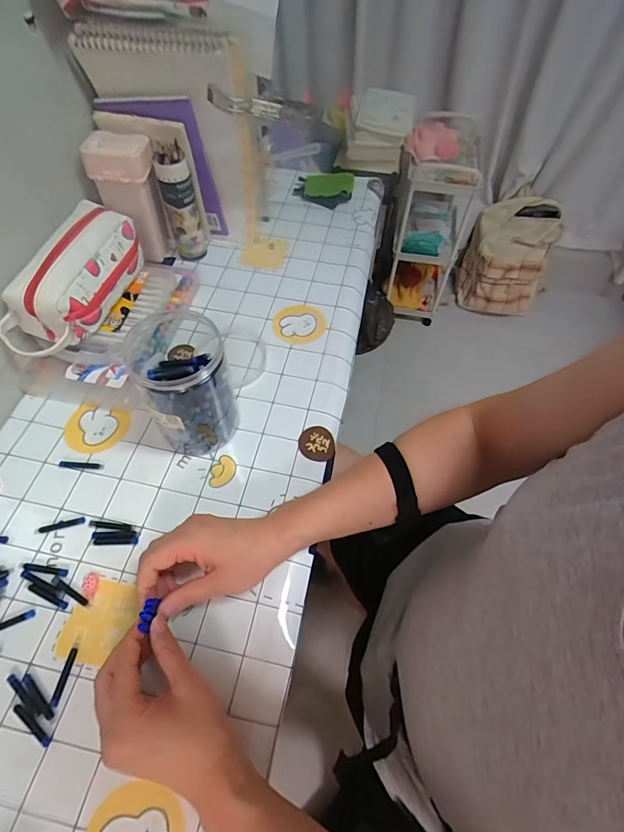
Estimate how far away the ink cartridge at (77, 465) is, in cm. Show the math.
Edges: (58, 464), (102, 467)
Actual size ≈ 5.2 cm
Size in pixels = √((102 - 58)² + (467 - 464)²) = 44 px
Focal length ≈ 430 px
Distance = focal length · actual size / size in pixels = 430 · 5.2 / 44 = 50.8 cm
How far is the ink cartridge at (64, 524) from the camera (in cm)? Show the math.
Edges: (37, 531), (85, 519)
Actual size ≈ 5.5 cm
Size in pixels = √((85 - 37)² + (531 - 519)²) = 49 px
Distance = focal length · actual size / size in pixels = 430 · 5.5 / 49 = 48.3 cm
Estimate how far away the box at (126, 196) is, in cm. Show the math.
Edges: (123, 134), (147, 261)
Actual size ≈ 19.4 cm
Size in pixels = √((147 - 123)² + (261 - 134)²) = 129 px
Distance = focal length · actual size / size in pixels = 430 · 19.4 / 129 = 64.7 cm
